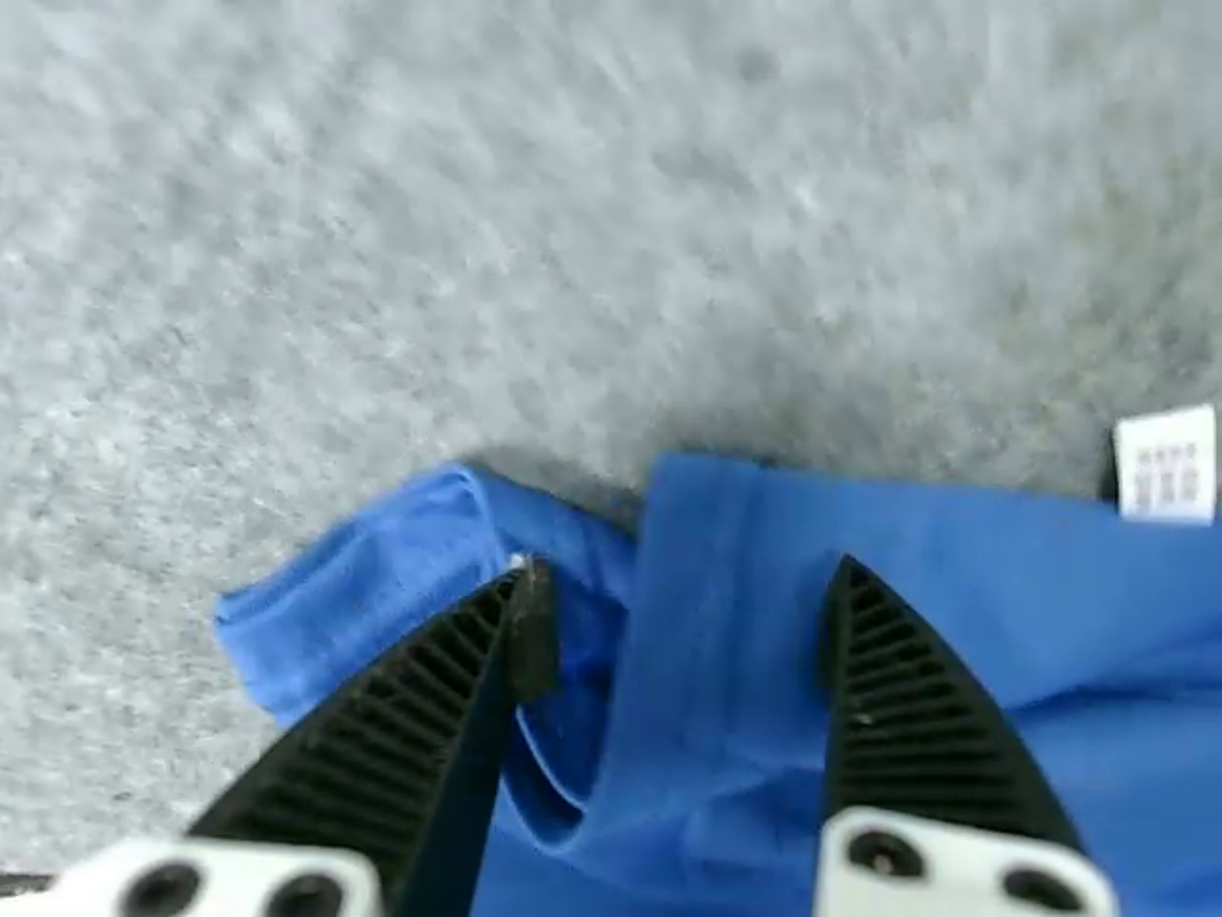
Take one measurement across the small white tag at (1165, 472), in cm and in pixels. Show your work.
Real size ≈ 1.7 cm
Endpoints: (1164, 414), (1166, 521)
Size in pixels = sqrt((1166 - 1164)^2 + (521 - 414)^2) = 107 px
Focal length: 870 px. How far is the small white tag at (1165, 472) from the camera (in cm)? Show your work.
Depth = focal length * real size / size in pixels = 870 * 1.7 / 107 = 13.8 cm
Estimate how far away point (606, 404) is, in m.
0.138
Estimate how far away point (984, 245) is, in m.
0.123
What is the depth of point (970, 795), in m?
0.083
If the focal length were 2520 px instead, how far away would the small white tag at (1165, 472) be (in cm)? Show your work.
Depth = focal length * real size / size in pixels = 2520 * 1.7 / 107 = 40.0 cm
